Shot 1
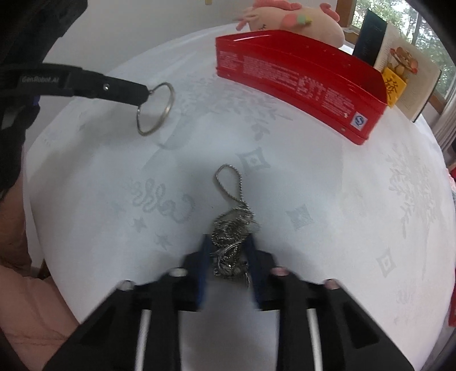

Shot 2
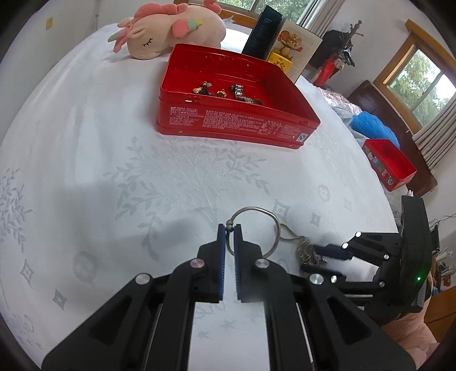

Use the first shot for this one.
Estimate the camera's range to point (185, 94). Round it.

21 centimetres

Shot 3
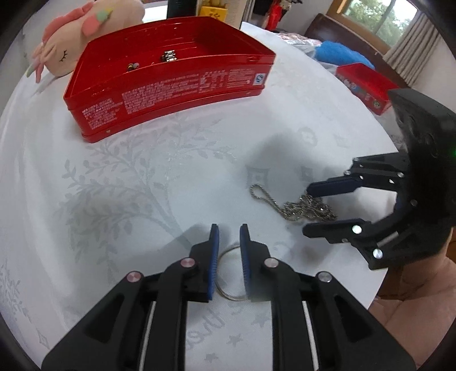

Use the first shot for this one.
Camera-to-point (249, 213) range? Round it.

13 centimetres

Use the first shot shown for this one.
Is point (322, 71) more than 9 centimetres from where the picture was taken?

yes

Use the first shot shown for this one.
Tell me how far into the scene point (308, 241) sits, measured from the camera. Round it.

12 centimetres

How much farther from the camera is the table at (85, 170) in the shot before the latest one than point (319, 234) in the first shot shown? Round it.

4 centimetres

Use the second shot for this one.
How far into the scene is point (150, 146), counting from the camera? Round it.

20 centimetres

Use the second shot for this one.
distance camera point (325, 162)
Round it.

31 centimetres

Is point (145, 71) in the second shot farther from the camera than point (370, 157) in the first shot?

yes

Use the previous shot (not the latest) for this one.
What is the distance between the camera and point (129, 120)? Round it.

21 centimetres

